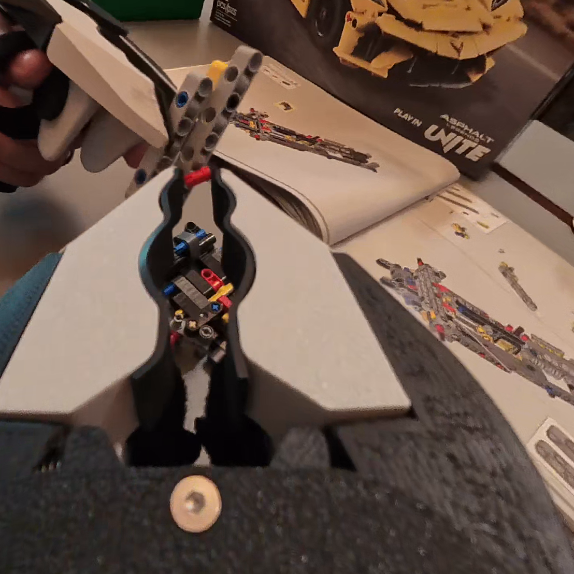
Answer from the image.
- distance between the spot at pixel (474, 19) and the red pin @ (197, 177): 34 cm.
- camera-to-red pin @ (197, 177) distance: 14 cm.
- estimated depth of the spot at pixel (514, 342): 31 cm.
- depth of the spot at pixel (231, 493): 6 cm.
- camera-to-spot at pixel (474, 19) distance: 36 cm.
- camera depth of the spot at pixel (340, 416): 7 cm.
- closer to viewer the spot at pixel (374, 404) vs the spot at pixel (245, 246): The spot at pixel (374, 404).
